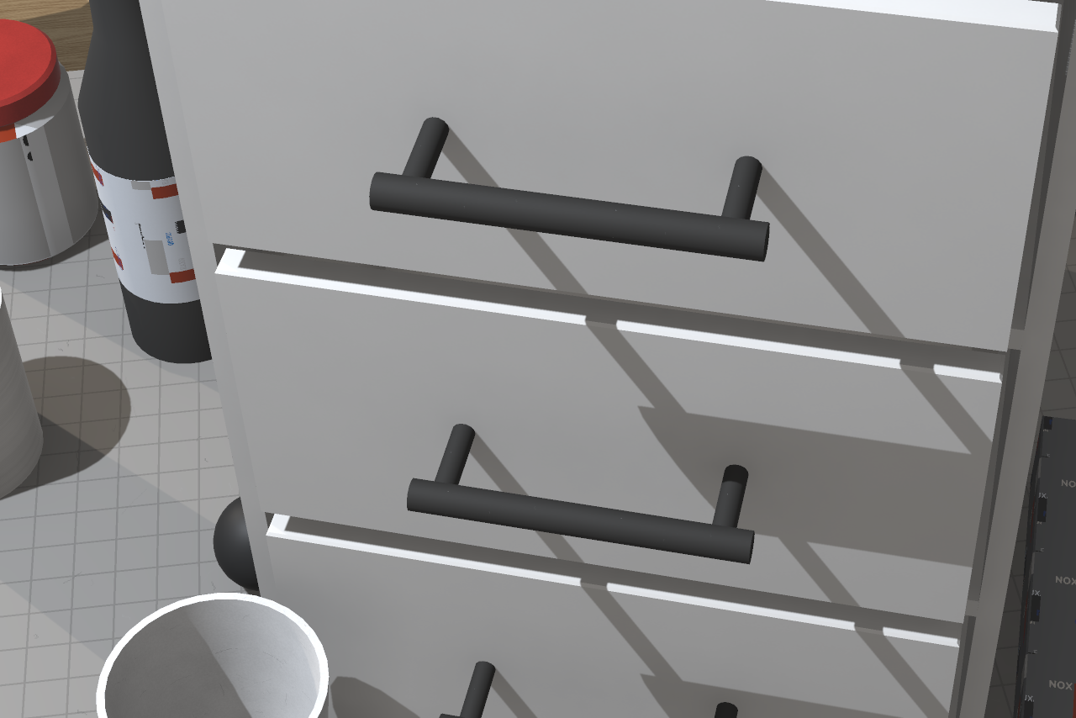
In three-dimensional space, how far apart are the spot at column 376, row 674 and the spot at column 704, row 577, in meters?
Roughly 0.157 metres.
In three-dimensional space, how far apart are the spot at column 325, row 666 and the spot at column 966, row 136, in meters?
Roughly 0.320 metres.
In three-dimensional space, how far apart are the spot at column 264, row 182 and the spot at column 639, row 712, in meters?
Roughly 0.272 metres.
